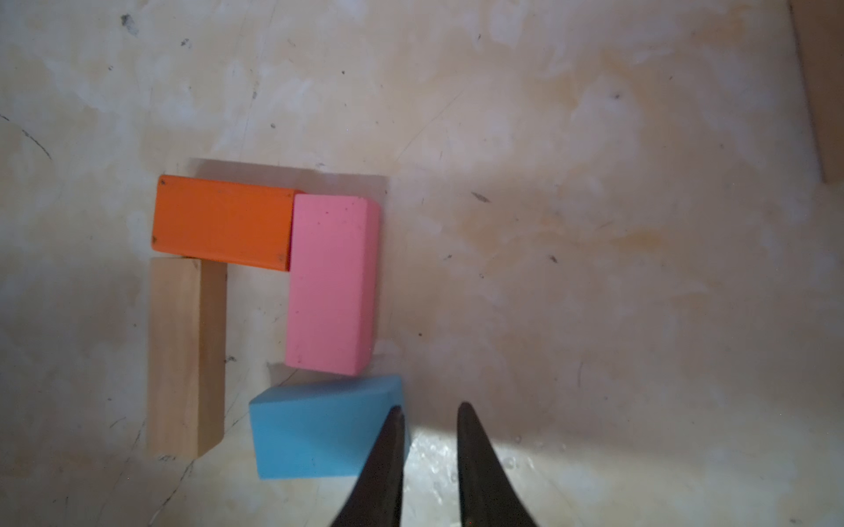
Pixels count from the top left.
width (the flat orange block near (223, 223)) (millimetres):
29
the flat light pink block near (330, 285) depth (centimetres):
11
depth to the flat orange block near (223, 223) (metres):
0.11
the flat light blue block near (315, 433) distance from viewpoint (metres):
0.11
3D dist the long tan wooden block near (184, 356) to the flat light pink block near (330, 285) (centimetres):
7
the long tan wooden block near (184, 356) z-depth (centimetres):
12
